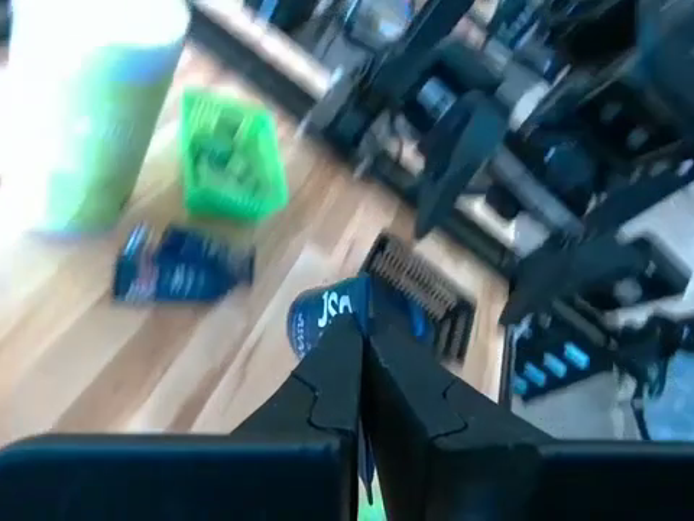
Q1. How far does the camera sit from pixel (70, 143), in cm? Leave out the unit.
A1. 33.4

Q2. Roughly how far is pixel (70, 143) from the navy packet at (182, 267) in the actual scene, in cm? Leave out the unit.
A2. 15.0

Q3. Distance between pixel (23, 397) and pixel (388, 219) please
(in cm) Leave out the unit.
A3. 50.9

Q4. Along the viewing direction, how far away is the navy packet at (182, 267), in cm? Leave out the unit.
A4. 44.1

